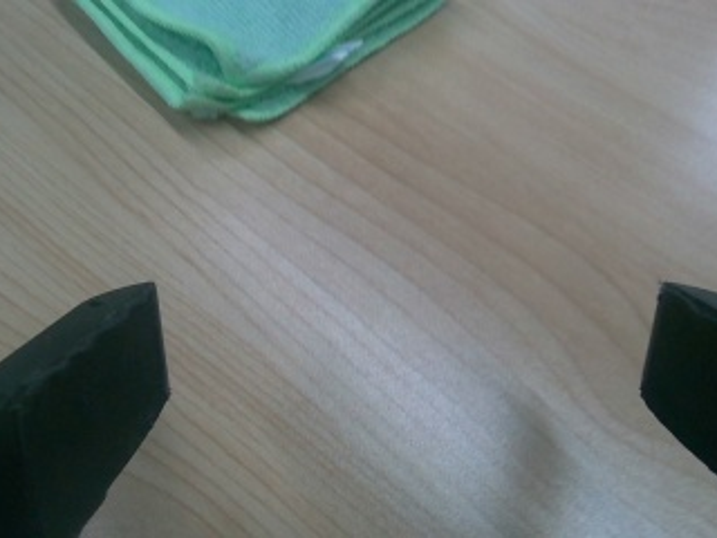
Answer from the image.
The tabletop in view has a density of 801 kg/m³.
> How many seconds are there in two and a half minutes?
150 seconds
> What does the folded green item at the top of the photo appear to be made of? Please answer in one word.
Fabric
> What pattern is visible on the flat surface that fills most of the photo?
The surface displays a wood-grain pattern of fine, slightly curving lines.
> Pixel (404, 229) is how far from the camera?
15.0 cm
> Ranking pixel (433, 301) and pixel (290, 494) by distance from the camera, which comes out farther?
pixel (433, 301)
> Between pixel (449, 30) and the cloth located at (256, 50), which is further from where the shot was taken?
pixel (449, 30)
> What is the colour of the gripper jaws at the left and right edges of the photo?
Black
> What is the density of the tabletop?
The density of the tabletop is 801 kg/m³.
